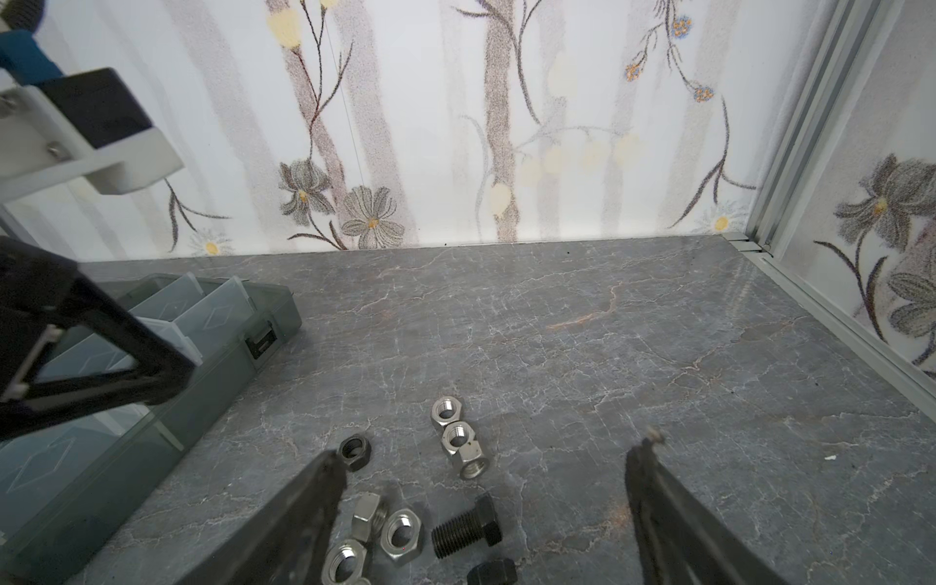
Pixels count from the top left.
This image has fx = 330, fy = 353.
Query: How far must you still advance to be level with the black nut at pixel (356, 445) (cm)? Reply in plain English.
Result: Ignoring sideways offset, the black nut at pixel (356, 445) is ahead of the fingertips along the gripper's axis by 11.8 cm.
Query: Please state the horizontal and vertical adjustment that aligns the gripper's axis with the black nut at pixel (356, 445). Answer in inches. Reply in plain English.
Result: The in-plane displacement from the gripper axis to the black nut at pixel (356, 445) amounts to 3.8 in left and 5.4 in down.
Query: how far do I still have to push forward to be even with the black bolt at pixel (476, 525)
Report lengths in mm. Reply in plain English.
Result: Projected onto the approach axis, the distance from the fingertips to the black bolt at pixel (476, 525) comes to 56 mm.
